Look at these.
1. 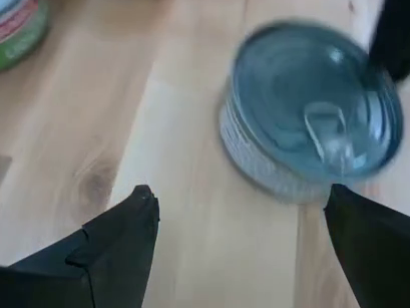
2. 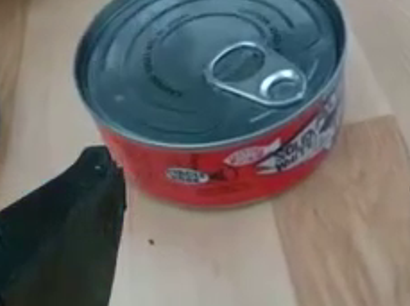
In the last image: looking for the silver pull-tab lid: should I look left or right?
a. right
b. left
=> a.
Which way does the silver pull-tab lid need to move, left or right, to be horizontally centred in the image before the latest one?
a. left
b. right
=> a.
